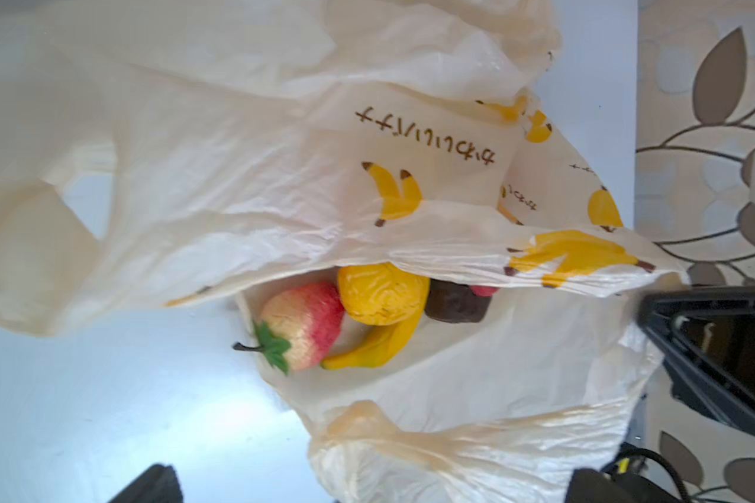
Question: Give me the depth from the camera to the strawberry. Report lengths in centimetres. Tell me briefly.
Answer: Roughly 25.5 centimeters.

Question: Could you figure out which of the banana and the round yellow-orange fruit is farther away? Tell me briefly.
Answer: Farther: the banana

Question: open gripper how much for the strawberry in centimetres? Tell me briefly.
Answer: It measures about 5.1 centimeters.

